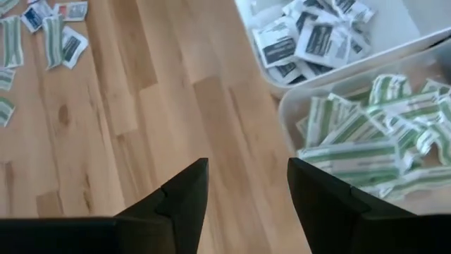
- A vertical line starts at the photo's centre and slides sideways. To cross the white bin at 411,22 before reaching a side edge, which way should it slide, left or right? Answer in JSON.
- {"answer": "right"}
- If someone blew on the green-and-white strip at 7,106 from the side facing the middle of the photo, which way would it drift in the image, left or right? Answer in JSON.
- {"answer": "left"}
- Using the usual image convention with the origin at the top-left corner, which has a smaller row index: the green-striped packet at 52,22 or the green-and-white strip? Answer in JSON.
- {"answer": "the green-striped packet"}
